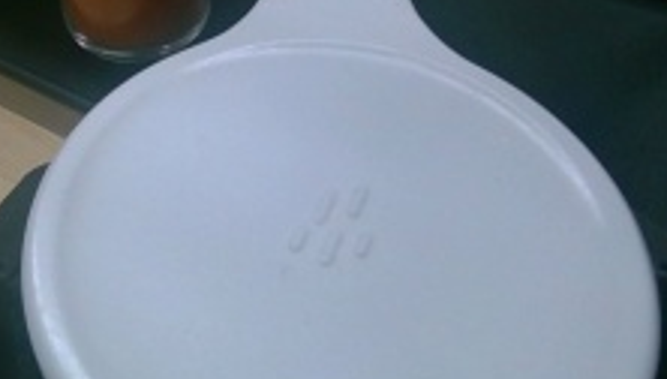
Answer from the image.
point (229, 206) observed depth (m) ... 0.077
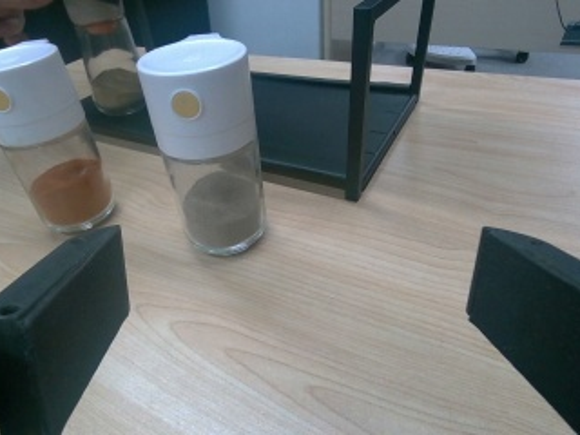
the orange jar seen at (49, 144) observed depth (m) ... 0.249
